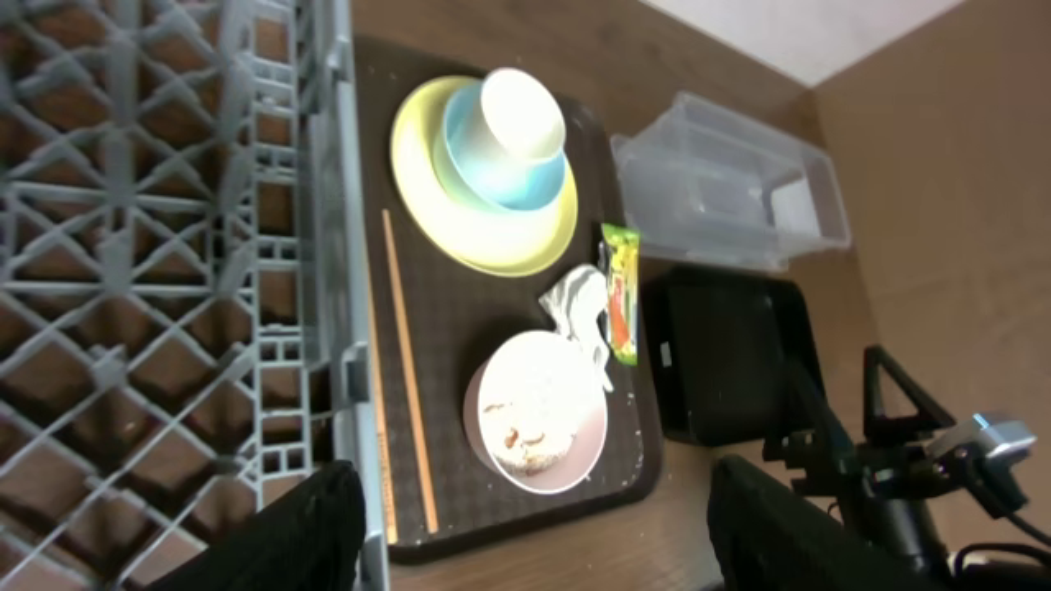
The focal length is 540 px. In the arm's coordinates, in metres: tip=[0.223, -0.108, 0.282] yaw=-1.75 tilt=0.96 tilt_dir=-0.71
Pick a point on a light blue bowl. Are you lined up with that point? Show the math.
Light blue bowl: at (472, 186)
Where the gripper would land, going straight down: (243, 476)
Offset right in the image ≈ 0.119 m
Offset up in the image ≈ 0.216 m
Image right, in the arm's axes = (cos(yaw), sin(yaw)) = (cos(-1.75), sin(-1.75)) = (-0.178, -0.984)
Image up, in the arm's axes = (-sin(yaw), cos(yaw)) = (0.984, -0.178)
Move = offset right × image right + offset up × image up = 0.119 × (-0.178, -0.984) + 0.216 × (0.984, -0.178) = (0.191, -0.156) m
New position = tip + move = (0.223, -0.108) + (0.191, -0.156) = (0.414, -0.264) m
Length of the move = √(0.191² + (-0.156)²) = 0.247 m
Lined up (within 0.02 m)? 0.247 ≥ 0.02, so no
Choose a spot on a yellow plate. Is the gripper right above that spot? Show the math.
Yellow plate: at (509, 245)
Where the gripper would land, going straight down: (243, 476)
Offset right in the image ≈ 0.179 m
Offset up in the image ≈ 0.194 m
Image right, in the arm's axes = (cos(yaw), sin(yaw)) = (cos(-1.75), sin(-1.75)) = (-0.178, -0.984)
Image up, in the arm's axes = (-sin(yaw), cos(yaw)) = (0.984, -0.178)
Move = offset right × image right + offset up × image up = 0.179 × (-0.178, -0.984) + 0.194 × (0.984, -0.178) = (0.159, -0.211) m
New position = tip + move = (0.223, -0.108) + (0.159, -0.211) = (0.382, -0.319) m
Length of the move = √(0.159² + (-0.211)²) = 0.264 m
Lined up (within 0.02 m)? 0.264 ≥ 0.02, so no
